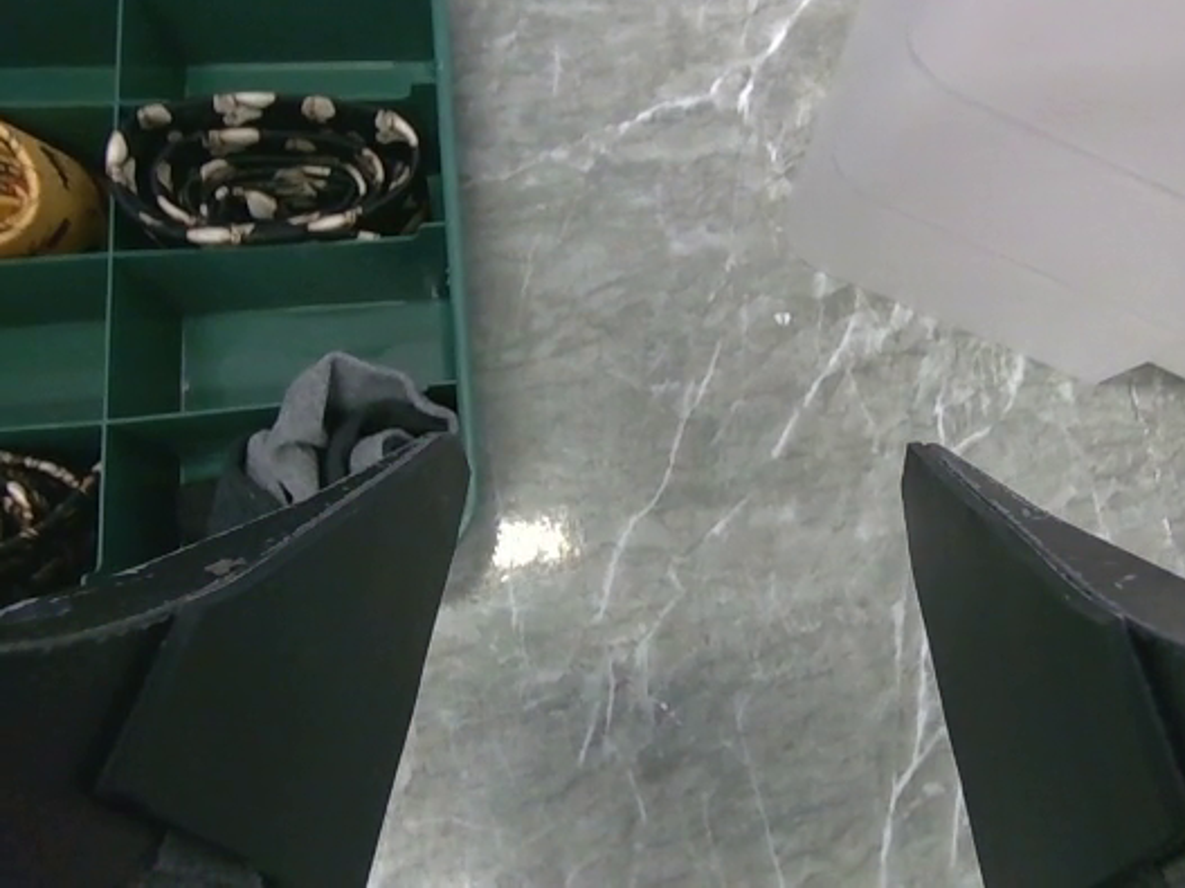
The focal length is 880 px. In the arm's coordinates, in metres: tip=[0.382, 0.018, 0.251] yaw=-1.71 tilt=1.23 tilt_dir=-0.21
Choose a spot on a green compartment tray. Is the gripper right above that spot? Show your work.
Green compartment tray: at (147, 358)
Spot straight below the gripper: (594, 579)
Error right in the picture: about -0.171 m
Error up in the picture: about 0.071 m
Picture right, in the arm's axes = (cos(yaw), sin(yaw)) = (cos(-1.71), sin(-1.71)) = (-0.139, -0.990)
Picture up, in the arm's axes = (-sin(yaw), cos(yaw)) = (0.990, -0.139)
Move = error right * picture right + error up * picture up = -0.171 * (-0.139, -0.990) + 0.071 * (0.990, -0.139) = (0.094, 0.159) m
New position = tip + move = (0.382, 0.018) + (0.094, 0.159) = (0.476, 0.177) m
Length of the move = sqrt(0.094^2 + 0.159^2) = 0.185 m
Lined up (within 0.02 m)? 0.185 >= 0.02, so no
